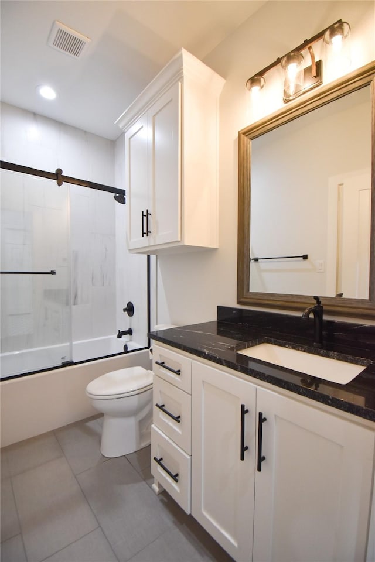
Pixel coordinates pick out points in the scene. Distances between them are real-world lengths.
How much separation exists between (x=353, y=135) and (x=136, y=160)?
1347 mm

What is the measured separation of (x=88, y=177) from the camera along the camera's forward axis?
2.77 meters

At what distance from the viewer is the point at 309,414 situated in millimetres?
688

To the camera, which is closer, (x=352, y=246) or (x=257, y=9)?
(x=352, y=246)

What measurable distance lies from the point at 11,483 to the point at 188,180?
202cm

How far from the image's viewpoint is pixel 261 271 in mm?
1428

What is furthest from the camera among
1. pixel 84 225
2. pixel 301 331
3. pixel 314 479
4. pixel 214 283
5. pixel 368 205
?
pixel 84 225

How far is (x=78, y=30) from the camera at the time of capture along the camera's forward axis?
5.12 feet

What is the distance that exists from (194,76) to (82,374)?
2.26m

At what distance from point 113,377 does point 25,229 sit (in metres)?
1.70

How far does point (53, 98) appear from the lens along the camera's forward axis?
219 centimetres

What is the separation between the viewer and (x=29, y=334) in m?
2.39

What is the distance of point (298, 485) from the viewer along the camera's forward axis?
0.72 metres

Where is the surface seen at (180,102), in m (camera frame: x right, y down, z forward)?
(-0.04, -1.02, 1.42)

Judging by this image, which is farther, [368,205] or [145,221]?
[145,221]

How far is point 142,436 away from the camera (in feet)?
5.79

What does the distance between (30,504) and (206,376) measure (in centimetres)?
121

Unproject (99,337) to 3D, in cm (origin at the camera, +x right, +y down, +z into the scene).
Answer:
(-99, 64, 284)

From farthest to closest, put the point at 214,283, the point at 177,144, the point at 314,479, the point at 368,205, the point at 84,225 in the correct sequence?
1. the point at 84,225
2. the point at 214,283
3. the point at 177,144
4. the point at 368,205
5. the point at 314,479

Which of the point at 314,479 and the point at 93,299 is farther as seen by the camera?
the point at 93,299

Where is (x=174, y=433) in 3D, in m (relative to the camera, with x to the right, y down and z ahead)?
(-0.06, 0.72, 1.18)

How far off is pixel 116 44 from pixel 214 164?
102 cm

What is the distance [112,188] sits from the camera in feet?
8.55
